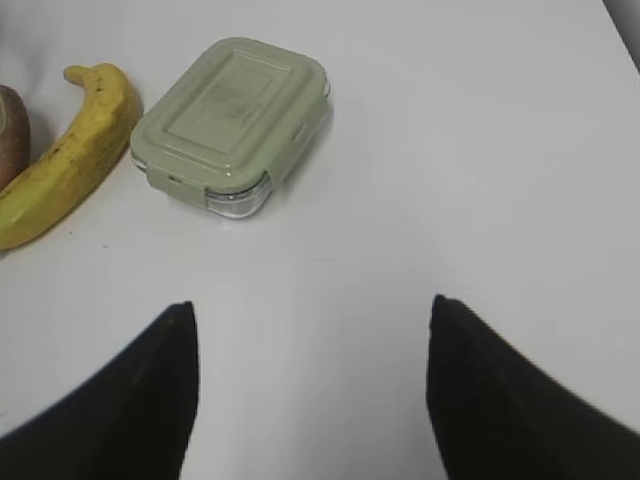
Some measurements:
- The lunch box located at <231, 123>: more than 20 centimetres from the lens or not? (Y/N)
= Y
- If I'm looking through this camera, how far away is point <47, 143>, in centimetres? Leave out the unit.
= 46.2
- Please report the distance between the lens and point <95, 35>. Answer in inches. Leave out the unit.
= 21.2
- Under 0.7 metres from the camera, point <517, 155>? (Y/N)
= Y
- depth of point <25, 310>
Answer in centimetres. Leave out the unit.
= 38.2
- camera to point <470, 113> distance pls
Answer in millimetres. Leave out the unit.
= 477
